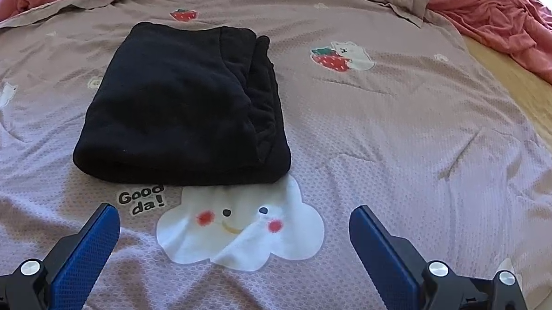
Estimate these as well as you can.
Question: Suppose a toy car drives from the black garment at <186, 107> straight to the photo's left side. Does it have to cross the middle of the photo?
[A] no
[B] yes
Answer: A

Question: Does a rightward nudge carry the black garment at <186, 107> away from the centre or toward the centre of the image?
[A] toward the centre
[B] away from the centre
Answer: A

